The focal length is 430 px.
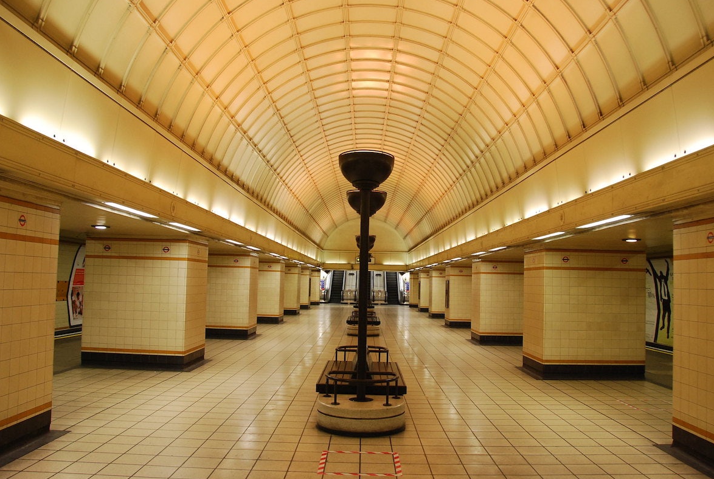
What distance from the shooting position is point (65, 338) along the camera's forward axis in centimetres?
1644

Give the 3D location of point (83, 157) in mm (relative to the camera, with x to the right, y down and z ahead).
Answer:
(-3936, -1189, 6274)

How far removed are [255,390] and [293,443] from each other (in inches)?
133

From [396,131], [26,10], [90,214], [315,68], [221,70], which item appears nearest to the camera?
[26,10]

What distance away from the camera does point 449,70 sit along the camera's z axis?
1354 centimetres

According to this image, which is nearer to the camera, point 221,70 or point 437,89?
point 221,70

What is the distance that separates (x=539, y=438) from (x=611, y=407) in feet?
9.88

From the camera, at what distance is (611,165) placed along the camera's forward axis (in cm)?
825

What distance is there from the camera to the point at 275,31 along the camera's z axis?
1133 centimetres

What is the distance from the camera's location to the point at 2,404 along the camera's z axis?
18.9 ft

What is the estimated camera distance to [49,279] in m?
6.65

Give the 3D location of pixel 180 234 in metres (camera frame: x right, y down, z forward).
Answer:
(-4.50, -0.13, 11.10)

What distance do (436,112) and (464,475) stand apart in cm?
1417

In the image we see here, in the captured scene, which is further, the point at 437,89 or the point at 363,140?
the point at 363,140

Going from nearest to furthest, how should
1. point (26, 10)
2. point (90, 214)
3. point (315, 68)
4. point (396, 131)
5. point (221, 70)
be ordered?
point (26, 10) → point (90, 214) → point (221, 70) → point (315, 68) → point (396, 131)

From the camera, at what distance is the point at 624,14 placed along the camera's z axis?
748cm

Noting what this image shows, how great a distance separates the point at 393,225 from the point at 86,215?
3885 centimetres

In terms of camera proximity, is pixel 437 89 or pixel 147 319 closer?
pixel 147 319

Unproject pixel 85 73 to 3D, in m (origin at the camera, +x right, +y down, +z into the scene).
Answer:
(-4.36, -2.67, 6.98)

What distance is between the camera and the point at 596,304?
38.1 ft

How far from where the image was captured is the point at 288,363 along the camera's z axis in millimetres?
12875

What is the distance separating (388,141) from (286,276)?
12.1 meters

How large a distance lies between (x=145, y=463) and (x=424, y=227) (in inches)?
1171
